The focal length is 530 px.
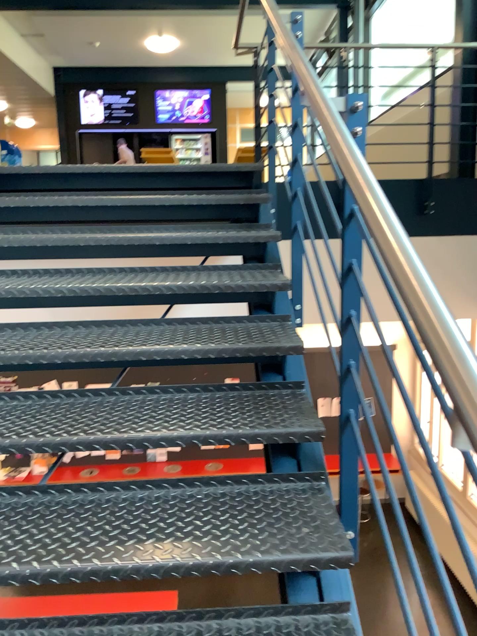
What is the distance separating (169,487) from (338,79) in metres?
3.25

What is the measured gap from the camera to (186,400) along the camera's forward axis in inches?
64.3

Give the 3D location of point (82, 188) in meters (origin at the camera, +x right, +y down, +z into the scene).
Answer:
(-0.80, -0.63, 2.74)

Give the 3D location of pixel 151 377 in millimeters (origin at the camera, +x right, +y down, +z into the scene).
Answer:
(-283, 220, 1751)

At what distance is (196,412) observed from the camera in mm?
1548

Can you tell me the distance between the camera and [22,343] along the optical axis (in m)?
1.69

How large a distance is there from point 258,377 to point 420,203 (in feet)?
9.77

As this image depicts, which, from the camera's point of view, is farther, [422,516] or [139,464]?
[139,464]

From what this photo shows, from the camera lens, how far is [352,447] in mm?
1459

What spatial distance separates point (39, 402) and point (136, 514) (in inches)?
20.2

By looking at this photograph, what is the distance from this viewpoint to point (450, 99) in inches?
166

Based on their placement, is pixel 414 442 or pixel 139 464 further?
pixel 139 464

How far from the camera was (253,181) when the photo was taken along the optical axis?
270 centimetres

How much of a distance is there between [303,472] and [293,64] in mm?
1151

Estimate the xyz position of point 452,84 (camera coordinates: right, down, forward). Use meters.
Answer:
(1.70, -1.79, 4.20)

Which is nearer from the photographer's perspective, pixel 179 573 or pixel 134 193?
pixel 179 573

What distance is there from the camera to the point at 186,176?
2766 mm

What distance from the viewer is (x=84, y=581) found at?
1157mm

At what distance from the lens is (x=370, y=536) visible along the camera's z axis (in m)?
1.41

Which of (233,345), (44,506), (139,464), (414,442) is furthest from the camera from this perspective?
(233,345)

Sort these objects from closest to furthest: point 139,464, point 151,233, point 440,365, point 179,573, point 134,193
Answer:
1. point 440,365
2. point 179,573
3. point 139,464
4. point 151,233
5. point 134,193

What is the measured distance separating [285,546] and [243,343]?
698 millimetres

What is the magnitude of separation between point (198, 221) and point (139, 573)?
1.68m
